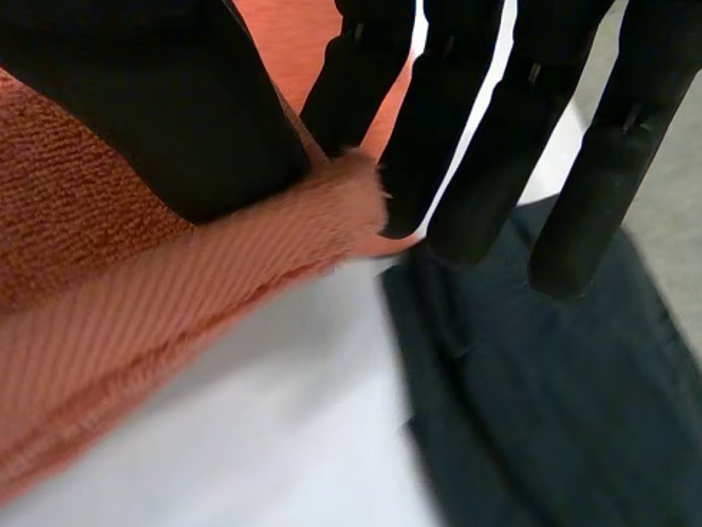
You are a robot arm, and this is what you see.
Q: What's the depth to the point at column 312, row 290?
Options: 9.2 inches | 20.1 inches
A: 9.2 inches
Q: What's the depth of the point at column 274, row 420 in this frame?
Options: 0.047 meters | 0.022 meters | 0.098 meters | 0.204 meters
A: 0.204 meters
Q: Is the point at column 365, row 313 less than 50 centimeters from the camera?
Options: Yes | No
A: Yes
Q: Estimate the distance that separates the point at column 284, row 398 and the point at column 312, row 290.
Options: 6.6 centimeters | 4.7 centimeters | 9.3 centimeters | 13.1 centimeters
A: 4.7 centimeters
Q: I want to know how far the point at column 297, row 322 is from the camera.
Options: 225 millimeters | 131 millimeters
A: 225 millimeters
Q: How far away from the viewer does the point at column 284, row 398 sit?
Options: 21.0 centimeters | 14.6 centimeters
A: 21.0 centimeters
